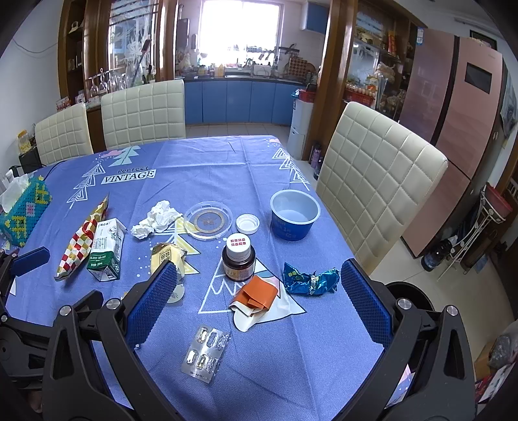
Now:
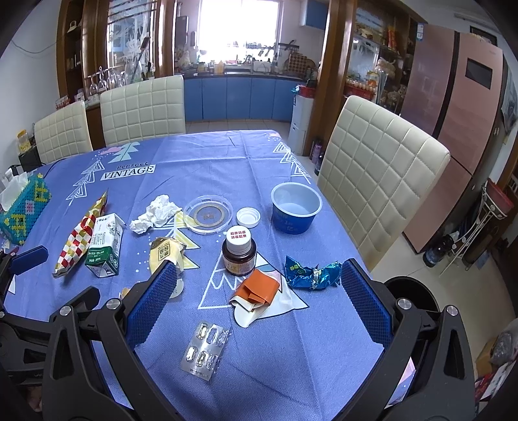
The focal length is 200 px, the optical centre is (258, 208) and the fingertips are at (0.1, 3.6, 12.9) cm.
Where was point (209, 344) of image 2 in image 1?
[209, 347]
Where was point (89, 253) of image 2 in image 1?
[90, 258]
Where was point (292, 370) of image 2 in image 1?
[290, 373]
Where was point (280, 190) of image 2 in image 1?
[279, 197]
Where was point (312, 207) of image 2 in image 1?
[311, 214]
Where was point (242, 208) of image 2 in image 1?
[242, 215]
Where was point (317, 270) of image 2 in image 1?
[314, 276]
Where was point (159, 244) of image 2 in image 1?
[160, 249]
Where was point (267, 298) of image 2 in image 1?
[265, 303]
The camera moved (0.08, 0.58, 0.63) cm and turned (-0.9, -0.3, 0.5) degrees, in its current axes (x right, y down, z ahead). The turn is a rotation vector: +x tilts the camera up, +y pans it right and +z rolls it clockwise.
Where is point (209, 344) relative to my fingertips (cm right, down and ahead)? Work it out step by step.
Match in image 1: (209, 347)
Lens distortion: too large to triangulate
Depth ~ 19.2 cm
Right of the camera ~ -5.7 cm
Down from the camera ~ 16.1 cm
From the fingertips = (right, down, depth) - fingertips = (-5.7, 16.1, 19.2) - (0.1, 3.6, 12.9) = (-5.8, 12.5, 6.3) cm
Between the fingers? no
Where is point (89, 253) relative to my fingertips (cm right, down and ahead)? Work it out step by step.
Match in image 1: (90, 258)
Lens distortion: too large to triangulate
Depth ~ 21.3 cm
Right of the camera ~ -25.3 cm
Down from the camera ~ 6.8 cm
From the fingertips = (right, down, depth) - fingertips = (-25.3, 6.8, 21.3) - (0.1, 3.6, 12.9) = (-25.4, 3.2, 8.4) cm
Between the fingers? no
